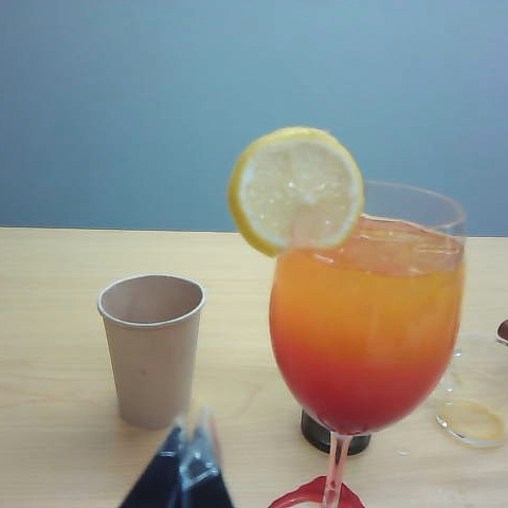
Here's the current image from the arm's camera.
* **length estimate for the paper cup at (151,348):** 0.11 m.
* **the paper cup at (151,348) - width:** 0.06 m.
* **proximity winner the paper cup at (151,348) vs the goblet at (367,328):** The goblet.
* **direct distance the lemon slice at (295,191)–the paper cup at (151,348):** 0.17 m.
